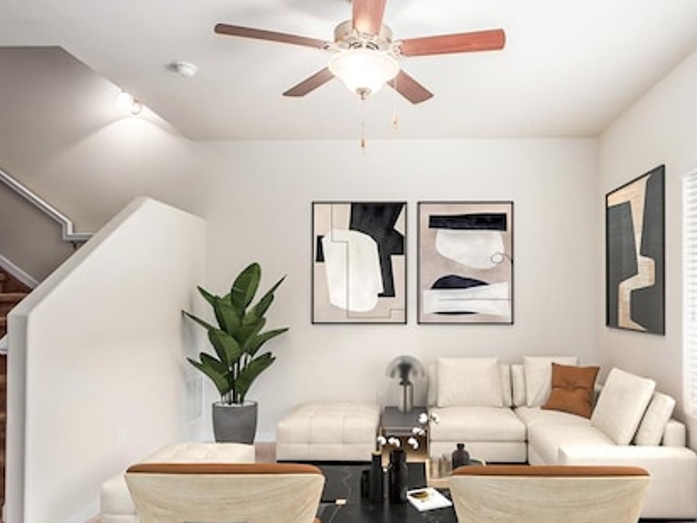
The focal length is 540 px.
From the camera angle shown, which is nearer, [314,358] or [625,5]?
[625,5]

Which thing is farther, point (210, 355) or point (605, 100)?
point (210, 355)

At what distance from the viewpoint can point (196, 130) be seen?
203 inches

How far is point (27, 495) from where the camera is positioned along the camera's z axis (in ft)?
9.88

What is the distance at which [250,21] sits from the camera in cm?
305

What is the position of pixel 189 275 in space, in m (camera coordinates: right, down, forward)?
(-1.45, 0.14, 5.13)

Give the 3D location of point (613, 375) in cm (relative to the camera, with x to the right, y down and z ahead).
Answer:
(200, 86, 383)

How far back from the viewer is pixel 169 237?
4.68 m

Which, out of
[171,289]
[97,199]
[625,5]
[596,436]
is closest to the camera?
[625,5]

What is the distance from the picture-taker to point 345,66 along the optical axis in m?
2.43

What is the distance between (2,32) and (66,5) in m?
0.61

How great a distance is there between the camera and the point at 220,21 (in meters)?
3.05

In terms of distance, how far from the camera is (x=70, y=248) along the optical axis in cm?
550

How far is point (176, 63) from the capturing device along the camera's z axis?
3623 mm

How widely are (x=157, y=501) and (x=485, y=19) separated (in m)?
2.77

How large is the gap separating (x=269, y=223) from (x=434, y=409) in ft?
7.88

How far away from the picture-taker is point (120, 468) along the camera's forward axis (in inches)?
152

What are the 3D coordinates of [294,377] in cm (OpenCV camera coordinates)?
(-51, 114, 526)

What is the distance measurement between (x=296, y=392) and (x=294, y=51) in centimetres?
316

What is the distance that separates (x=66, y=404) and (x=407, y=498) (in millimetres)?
2115

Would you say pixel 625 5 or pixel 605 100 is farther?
pixel 605 100

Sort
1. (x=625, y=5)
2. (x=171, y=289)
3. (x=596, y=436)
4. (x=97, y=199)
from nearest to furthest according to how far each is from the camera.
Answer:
(x=625, y=5)
(x=596, y=436)
(x=171, y=289)
(x=97, y=199)

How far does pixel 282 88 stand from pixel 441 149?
1.83 m
